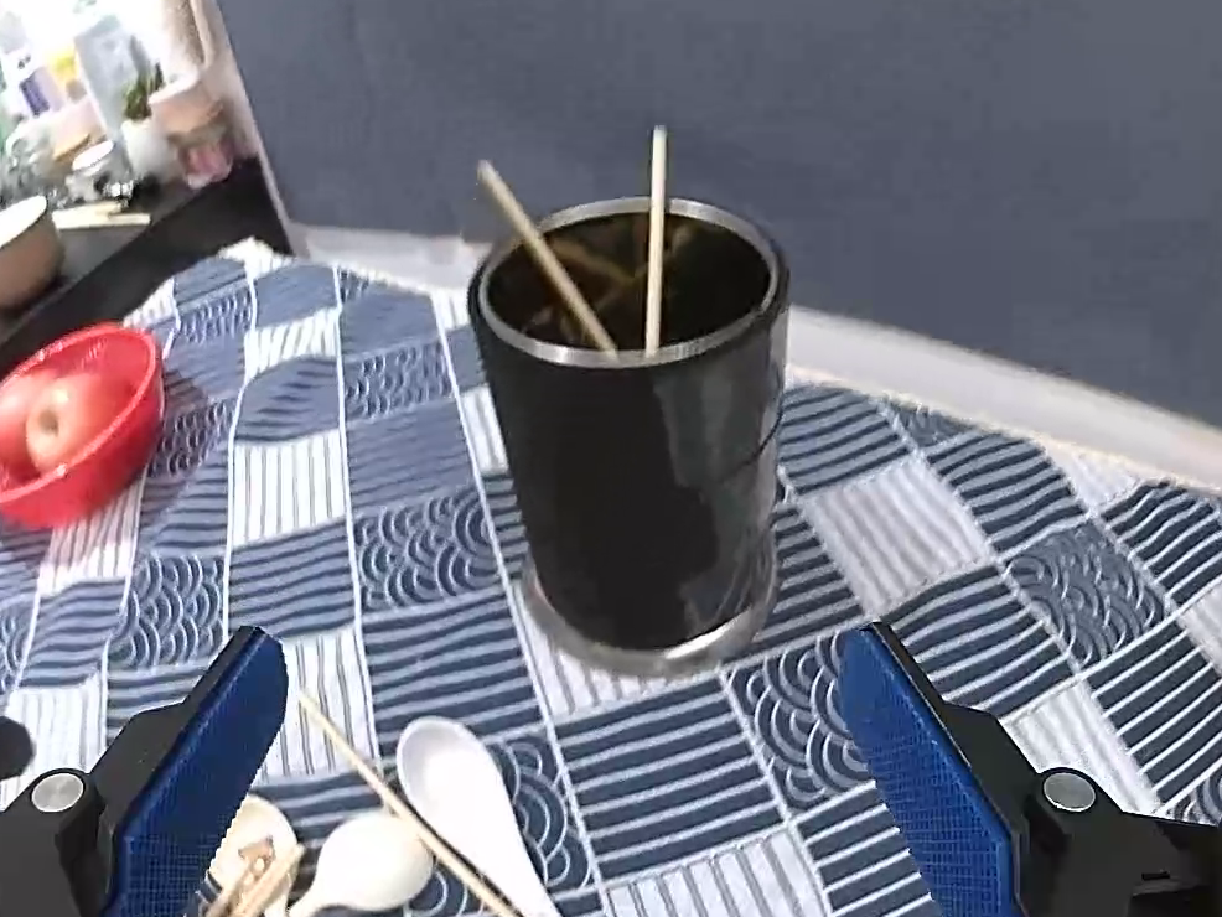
width of the black utensil holder?
Around 9.2cm, I'd say.
Longest visible extent of the black utensil holder?
19.3cm end to end.
I'd like to know which is nearer the camera: the red basket or the black utensil holder.
The black utensil holder is the nearer one.
